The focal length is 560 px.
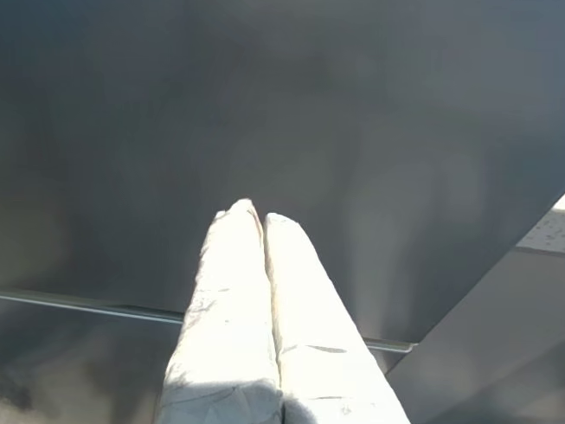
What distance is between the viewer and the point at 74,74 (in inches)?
6.64

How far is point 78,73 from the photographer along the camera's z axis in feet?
0.551

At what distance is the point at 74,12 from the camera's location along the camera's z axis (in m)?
0.153

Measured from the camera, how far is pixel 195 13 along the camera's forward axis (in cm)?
15.1

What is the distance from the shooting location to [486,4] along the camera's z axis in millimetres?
148

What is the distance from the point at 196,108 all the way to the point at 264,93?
23 mm

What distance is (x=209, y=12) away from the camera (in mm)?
151

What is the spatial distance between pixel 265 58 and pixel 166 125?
0.142 ft

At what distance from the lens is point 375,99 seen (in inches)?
6.75

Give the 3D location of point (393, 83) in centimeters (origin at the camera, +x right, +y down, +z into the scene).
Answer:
(3.0, -3.6, 16.6)

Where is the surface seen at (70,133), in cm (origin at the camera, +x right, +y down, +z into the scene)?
(-7.4, -2.8, 19.2)

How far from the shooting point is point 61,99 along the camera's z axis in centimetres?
17.8

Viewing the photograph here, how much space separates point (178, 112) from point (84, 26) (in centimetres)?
3.8

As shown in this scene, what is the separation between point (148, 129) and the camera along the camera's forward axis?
0.188 metres

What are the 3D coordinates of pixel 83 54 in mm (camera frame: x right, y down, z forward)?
(-59, -46, 163)
